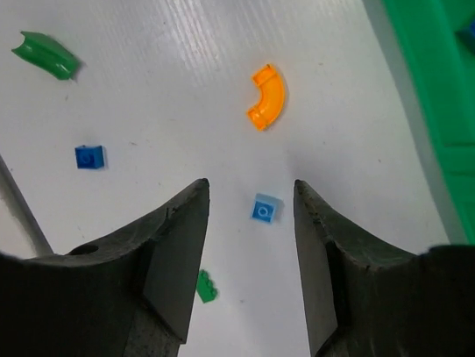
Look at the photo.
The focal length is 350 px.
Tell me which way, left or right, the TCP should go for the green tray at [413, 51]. Right
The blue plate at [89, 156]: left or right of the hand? Left
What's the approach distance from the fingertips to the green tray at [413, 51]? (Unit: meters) 0.071 m
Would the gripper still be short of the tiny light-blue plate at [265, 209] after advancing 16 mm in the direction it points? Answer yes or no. Yes
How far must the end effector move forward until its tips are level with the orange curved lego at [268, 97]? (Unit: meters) 0.084 m
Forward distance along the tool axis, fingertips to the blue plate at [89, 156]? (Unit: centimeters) 7.0 cm
